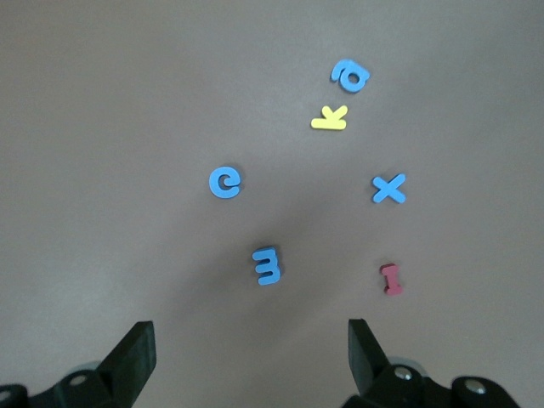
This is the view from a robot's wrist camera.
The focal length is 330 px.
Prompt: Is the target, the blue cross, left or right of where the fingers are?
Response: right

Prompt: Would a 31 cm advance of the TCP along its approach vector fall short of the blue cross?
Response: No.

